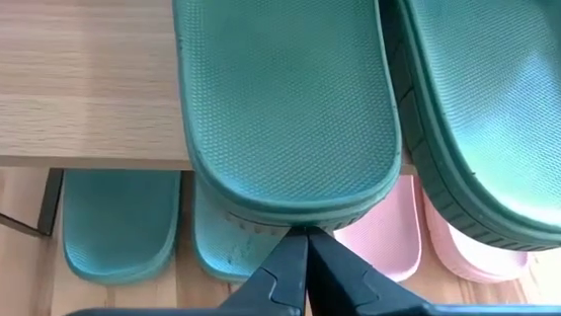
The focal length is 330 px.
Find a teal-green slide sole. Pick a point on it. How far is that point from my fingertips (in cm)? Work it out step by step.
Where the fingertips would meet: at (309, 238), depth ≈ 10.9 cm
Teal-green slide sole: at (119, 202), depth ≈ 24.3 cm
Forward = object depth - fingertip depth = 24.3 - 10.9 = 13.4 cm
Right of the fingertips ≈ -12.8 cm
Down from the fingertips ≈ -0.4 cm
Total distance = √(forward² + right² + down²) = √(13.4² + (-12.8)² + (-0.4)²) = 18.5 cm
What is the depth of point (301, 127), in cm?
10.4
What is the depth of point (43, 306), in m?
0.233
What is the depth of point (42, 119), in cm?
12.9
